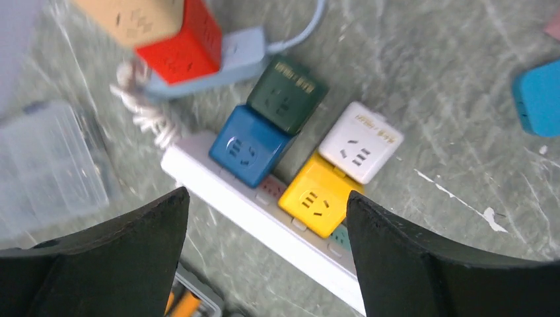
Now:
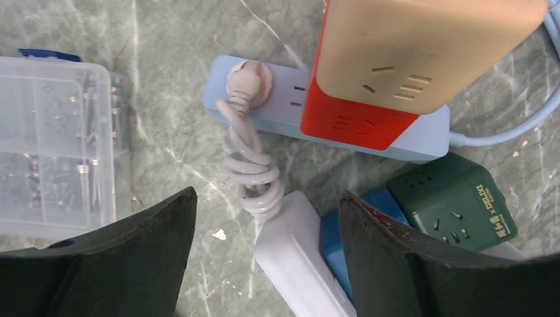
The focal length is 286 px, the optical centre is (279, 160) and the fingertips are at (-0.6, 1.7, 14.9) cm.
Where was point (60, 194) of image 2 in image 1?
[79, 193]
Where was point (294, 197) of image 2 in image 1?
[200, 134]
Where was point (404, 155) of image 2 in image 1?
[242, 71]
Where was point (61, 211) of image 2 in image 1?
[81, 203]
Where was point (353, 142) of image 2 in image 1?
[193, 76]
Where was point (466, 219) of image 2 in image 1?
[283, 92]
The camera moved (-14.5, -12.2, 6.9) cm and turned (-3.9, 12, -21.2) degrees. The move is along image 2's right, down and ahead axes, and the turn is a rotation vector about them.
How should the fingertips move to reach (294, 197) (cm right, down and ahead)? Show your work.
Match in image 1: (200, 134)
Lens distortion: small
Corrected for the turn = (200, 134) rotated by (3.9, -12, 21.2) degrees = (151, 71)
Disparity in x = 151 − 294 = -143 px
Pixels from centre = 151 − 279 = -128 px
Depth = (focal length × move right − pixels from centre × move ahead) ÷ disparity = (286 × (-14.5) − (-128) × 6.9) ÷ (-143) = (-4147 − (-883.2)) ÷ (-143) = -3263.8 ÷ (-143) = 22.8 cm
Right of the camera = (x − centre x) × depth ÷ focal length = (294 − 279) × 22.8 ÷ 286 = 1.2 cm
Down from the camera = (y − centre y) × depth ÷ focal length = (197 − 160) × 22.8 ÷ 286 = 2.9 cm
From the fingertips = (right, down, depth) − fingertips = (1.2, 2.9, 22.8) − (-0.6, 1.7, 14.9) = (1.8, 1.2, 7.9) cm
Between the fingers? no
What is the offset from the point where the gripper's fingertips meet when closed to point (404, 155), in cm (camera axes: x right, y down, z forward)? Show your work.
Match in image 1: (242, 71)
Lens distortion: small
Corrected for the turn = (242, 71) rotated by (3.9, -12, 21.2) degrees = (220, 26)
Disparity in x = 220 − 404 = -184 px
Pixels from centre = 220 − 279 = -59 px
Depth = (focal length × move right − pixels from centre × move ahead) ÷ disparity = (286 × (-14.5) − (-59) × 6.9) ÷ (-184) = (-4147 − (-407.1)) ÷ (-184) = -3739.9 ÷ (-184) = 20.3 cm
Right of the camera = (x − centre x) × depth ÷ focal length = (404 − 279) × 20.3 ÷ 286 = 8.9 cm
Down from the camera = (y − centre y) × depth ÷ focal length = (155 − 160) × 20.3 ÷ 286 = -0.4 cm
From the fingertips = (right, down, depth) − fingertips = (8.9, -0.4, 20.3) − (-0.6, 1.7, 14.9) = (9.5, -2.1, 5.4) cm
Between the fingers? no
